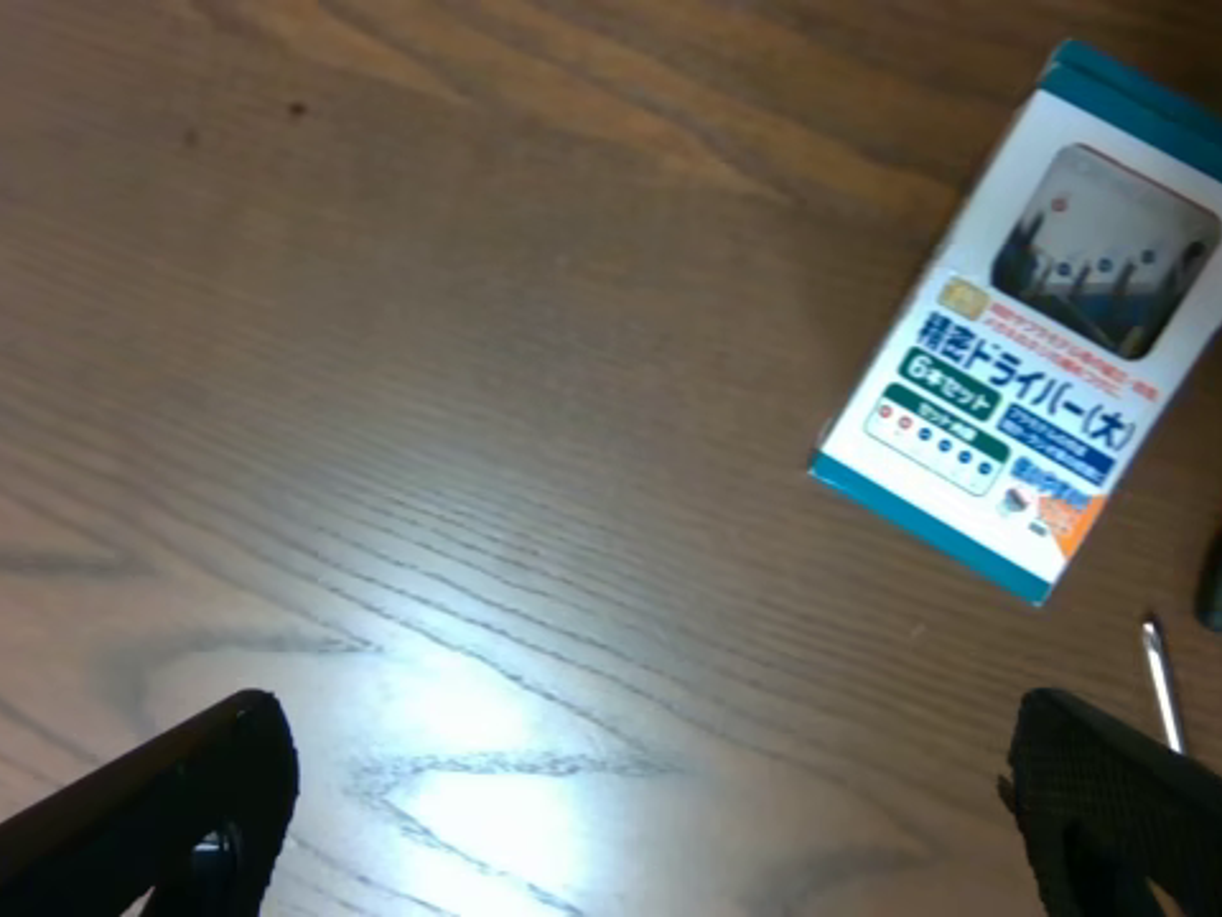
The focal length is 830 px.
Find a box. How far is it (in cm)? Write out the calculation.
Position in the image: (1129, 215)
Edge pixels: (930, 542), (1193, 105)
Size in the image = sqrt((1193 - 930)**2 + (542 - 105)**2) = 510 px
Physical size ~ 14.2 cm
Depth = focal length * physical size / size in the image = 830 * 14.2 / 510 = 23.1 cm
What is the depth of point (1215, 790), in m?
0.07
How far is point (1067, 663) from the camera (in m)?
0.25
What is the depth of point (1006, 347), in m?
0.23
